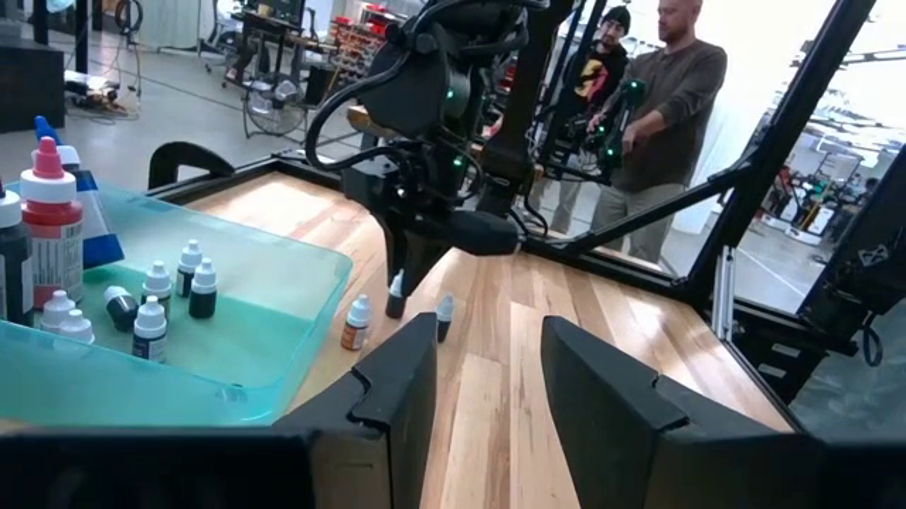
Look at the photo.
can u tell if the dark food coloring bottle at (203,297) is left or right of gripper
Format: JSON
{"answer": "left"}
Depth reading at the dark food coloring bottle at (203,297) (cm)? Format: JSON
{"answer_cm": 35.5}
